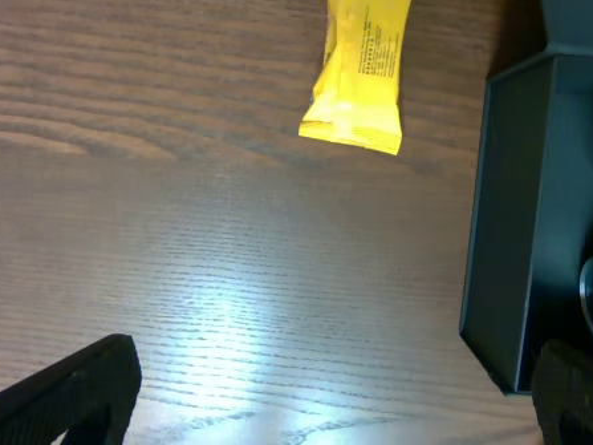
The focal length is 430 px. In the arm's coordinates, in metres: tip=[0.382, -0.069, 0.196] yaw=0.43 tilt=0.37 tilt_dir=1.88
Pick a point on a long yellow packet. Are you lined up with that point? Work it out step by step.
Long yellow packet: at (352, 113)
Going straight down, the gripper lands at: (317, 228)
Offset right in the picture: about 0.020 m
Offset up in the picture: about 0.075 m
Picture right, in the arm's axes = (cos(yaw), sin(yaw)) = (cos(0.43), sin(0.43)) = (0.909, 0.417)
Picture up, in the arm's axes = (-sin(yaw), cos(yaw)) = (-0.417, 0.909)
Move = offset right * picture right + offset up * picture up = 0.020 * (0.909, 0.417) + 0.075 * (-0.417, 0.909) = (-0.013, 0.077) m
New position = tip + move = (0.382, -0.069) + (-0.013, 0.077) = (0.369, 0.008) m
Distance to move = sqrt((-0.013)^2 + 0.077^2) = 0.078 m
Lined up (within 0.02 m)? 0.078 >= 0.02, so no
